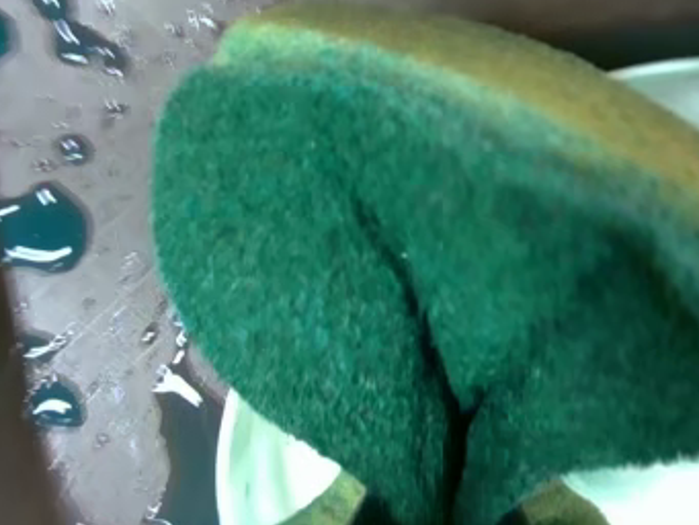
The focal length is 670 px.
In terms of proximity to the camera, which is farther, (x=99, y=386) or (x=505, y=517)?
(x=99, y=386)

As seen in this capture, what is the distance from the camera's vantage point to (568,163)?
0.061 meters

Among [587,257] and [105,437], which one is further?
[105,437]

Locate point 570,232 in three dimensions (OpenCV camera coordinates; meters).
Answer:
(0.021, -0.003, 0.061)

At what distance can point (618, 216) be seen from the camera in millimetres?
59

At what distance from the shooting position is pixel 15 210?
14.8 centimetres

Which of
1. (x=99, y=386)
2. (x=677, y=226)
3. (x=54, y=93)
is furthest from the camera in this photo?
(x=99, y=386)

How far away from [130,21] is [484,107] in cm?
8.9

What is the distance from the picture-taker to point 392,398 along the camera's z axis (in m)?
0.072

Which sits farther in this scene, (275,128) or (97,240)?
(97,240)

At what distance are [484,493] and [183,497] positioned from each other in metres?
0.130

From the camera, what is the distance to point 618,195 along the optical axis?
5.9 centimetres

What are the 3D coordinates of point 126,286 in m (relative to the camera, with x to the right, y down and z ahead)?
(-0.048, 0.005, 0.154)

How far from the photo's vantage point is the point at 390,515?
7.4cm

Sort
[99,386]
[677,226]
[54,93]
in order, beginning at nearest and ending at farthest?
1. [677,226]
2. [54,93]
3. [99,386]

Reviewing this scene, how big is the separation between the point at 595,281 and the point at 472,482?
0.027 metres

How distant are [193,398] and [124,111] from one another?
0.227ft

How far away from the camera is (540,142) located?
62 mm

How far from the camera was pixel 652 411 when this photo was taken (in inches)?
2.43

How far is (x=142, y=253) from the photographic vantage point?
15.1 cm

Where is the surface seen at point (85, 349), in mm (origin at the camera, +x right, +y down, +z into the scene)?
(-60, 20, 163)

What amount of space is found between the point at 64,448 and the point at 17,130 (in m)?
0.081
